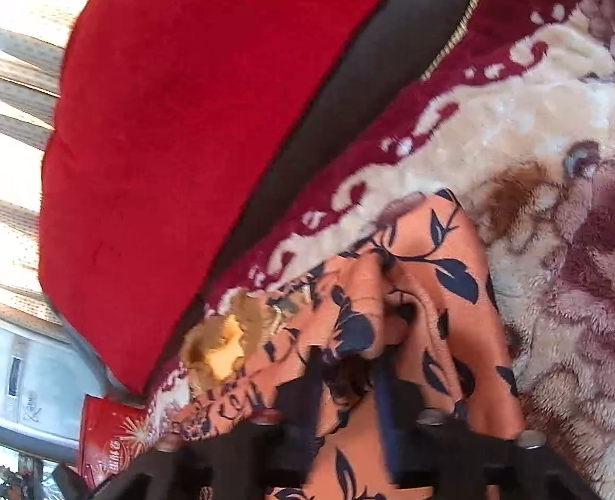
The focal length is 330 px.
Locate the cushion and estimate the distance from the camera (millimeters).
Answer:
(190, 108), 381 millimeters

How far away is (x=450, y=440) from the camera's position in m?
0.063

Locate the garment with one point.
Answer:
[424,276]

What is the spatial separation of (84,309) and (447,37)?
95.4 cm

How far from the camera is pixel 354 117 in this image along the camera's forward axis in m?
0.320

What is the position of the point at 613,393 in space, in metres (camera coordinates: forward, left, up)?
(0.078, -0.123, -0.057)

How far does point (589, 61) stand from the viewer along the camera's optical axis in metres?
0.134

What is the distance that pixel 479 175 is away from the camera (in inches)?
7.22

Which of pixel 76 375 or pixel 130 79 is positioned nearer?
pixel 130 79

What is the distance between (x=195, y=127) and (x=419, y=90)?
27.7 centimetres

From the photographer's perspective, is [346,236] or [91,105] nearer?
[346,236]

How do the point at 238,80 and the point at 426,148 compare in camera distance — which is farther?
the point at 238,80

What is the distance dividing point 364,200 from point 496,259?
14.2 centimetres

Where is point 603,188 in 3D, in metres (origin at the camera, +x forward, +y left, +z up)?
(0.112, -0.146, 0.035)

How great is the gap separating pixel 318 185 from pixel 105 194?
0.419m

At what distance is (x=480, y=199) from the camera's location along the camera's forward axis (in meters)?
0.179

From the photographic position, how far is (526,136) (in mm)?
162

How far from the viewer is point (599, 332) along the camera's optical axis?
0.307 ft

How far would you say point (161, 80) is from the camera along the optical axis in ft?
1.235
